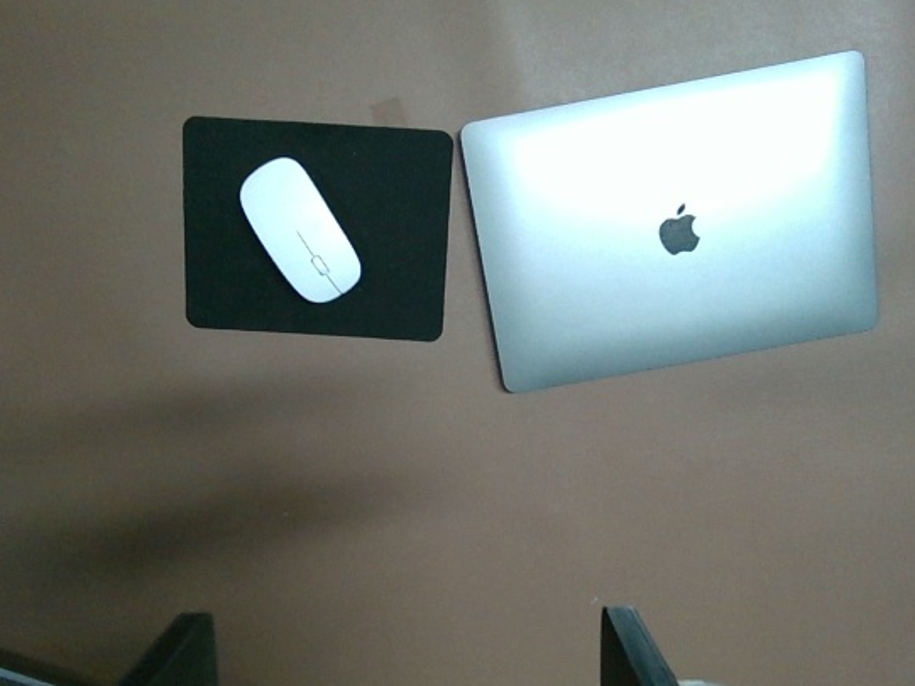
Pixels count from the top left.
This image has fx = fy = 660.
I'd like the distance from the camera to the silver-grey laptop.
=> In this image, the depth of the silver-grey laptop is roughly 0.501 m.
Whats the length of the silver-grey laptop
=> From one end to the other, the silver-grey laptop is roughly 0.301 m.
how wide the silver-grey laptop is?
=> Width-wise, the silver-grey laptop comes in at 0.210 m.
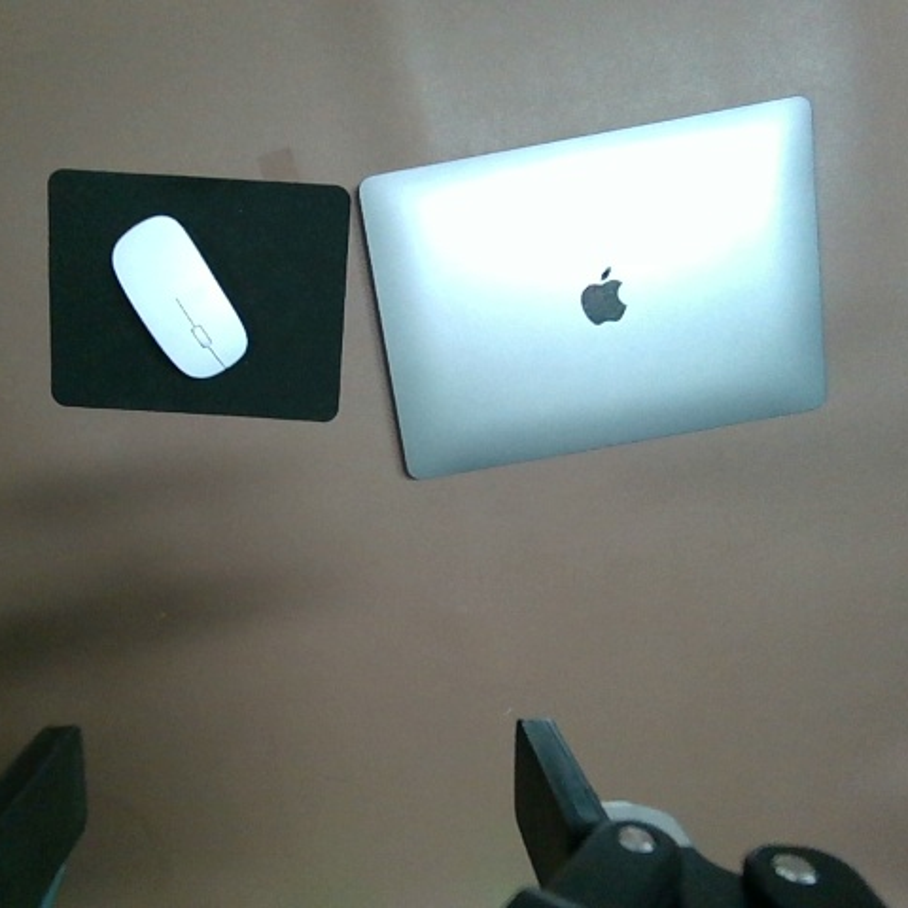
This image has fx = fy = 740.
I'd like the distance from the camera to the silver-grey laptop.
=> In this image, the depth of the silver-grey laptop is roughly 0.501 m.
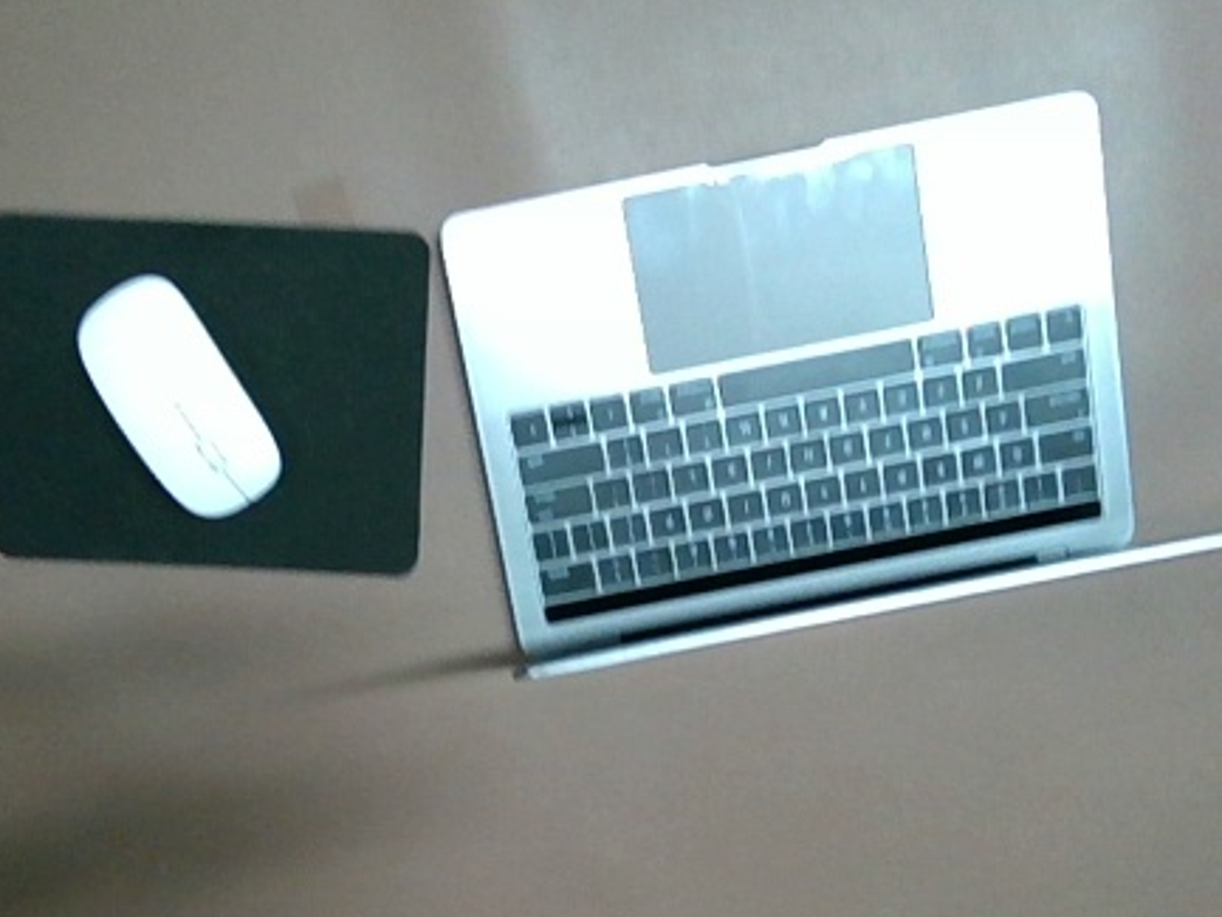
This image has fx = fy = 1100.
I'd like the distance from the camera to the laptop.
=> In this image, the depth of the laptop is roughly 0.509 m.
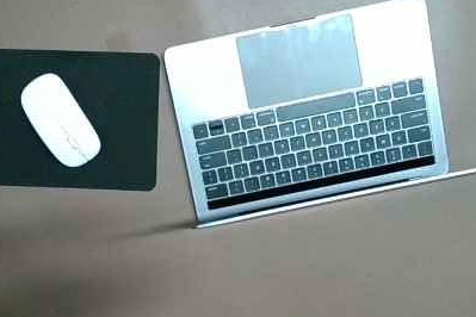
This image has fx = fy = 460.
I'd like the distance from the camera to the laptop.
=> In this image, the depth of the laptop is roughly 0.534 m.
